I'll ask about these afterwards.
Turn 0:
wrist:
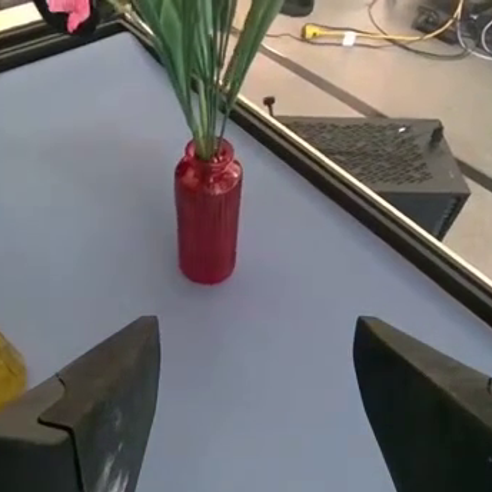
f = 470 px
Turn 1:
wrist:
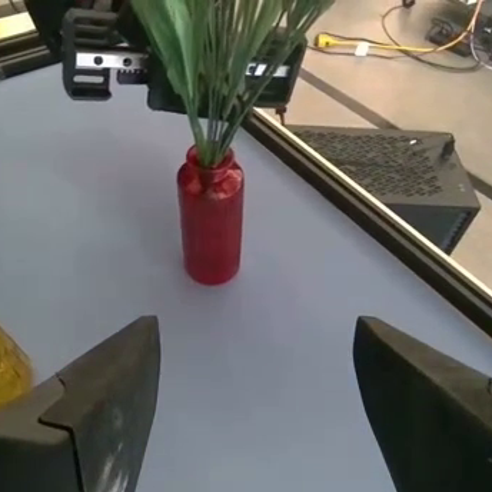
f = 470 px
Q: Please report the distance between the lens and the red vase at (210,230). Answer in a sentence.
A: The camera is separated from the red vase at (210,230) by 36.7 cm.
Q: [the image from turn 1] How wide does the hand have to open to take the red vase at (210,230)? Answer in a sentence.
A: The estimated width of the red vase at (210,230) is 4.9 cm.
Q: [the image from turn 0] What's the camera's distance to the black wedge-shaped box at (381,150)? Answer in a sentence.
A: In camera coordinates, the black wedge-shaped box at (381,150) has a depth of 98.9 cm.
